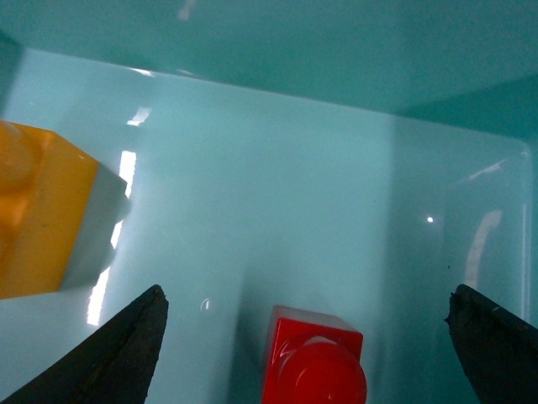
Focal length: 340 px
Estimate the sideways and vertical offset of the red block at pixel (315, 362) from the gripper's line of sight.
Right: 0.3 cm / down: 1.7 cm.
